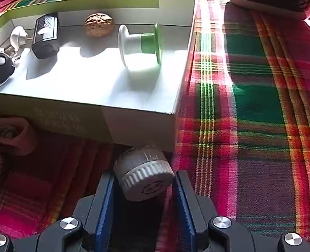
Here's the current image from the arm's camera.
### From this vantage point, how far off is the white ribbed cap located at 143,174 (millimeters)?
107

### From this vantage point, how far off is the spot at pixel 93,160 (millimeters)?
144

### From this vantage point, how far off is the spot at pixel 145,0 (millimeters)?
211

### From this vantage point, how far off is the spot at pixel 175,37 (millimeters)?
212

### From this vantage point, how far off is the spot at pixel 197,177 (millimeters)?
133

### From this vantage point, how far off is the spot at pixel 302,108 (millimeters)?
156

